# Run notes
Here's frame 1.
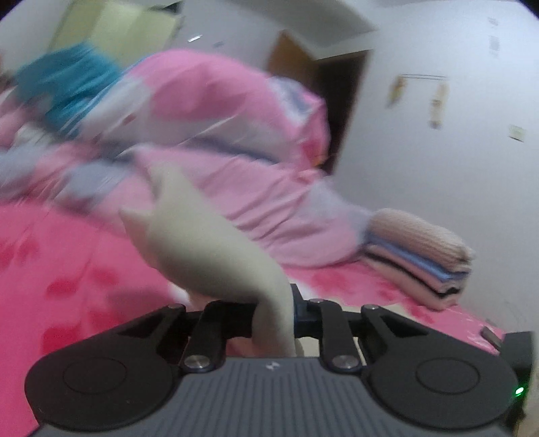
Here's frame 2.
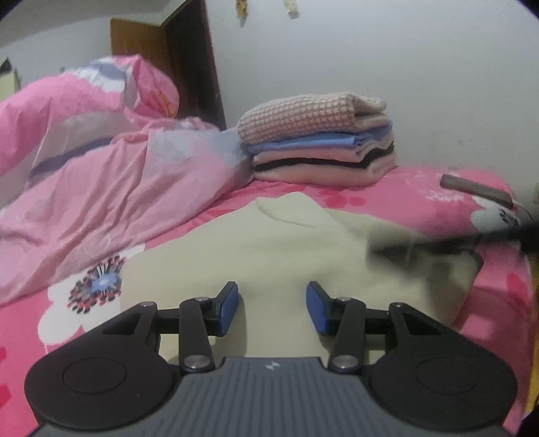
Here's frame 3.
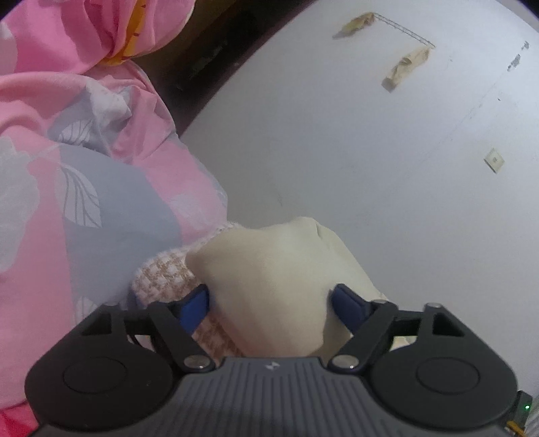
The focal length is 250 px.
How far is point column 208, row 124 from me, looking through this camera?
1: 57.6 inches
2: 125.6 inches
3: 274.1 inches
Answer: 1
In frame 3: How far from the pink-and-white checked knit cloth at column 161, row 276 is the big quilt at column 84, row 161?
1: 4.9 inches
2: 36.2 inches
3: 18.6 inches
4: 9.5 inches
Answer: 1
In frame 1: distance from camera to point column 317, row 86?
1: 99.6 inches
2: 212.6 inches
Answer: 1
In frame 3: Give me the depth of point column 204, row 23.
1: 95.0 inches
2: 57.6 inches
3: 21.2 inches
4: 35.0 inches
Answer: 2
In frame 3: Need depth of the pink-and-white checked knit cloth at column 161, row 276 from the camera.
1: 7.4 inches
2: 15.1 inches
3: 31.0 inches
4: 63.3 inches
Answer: 1
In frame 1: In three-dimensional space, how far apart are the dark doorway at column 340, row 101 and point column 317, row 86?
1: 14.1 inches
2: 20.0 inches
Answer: 2
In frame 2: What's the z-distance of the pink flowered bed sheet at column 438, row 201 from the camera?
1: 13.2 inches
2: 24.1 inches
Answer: 1
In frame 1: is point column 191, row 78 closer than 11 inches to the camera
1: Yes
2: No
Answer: 2
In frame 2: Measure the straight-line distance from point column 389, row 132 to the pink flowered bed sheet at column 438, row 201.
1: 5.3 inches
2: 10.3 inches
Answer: 2
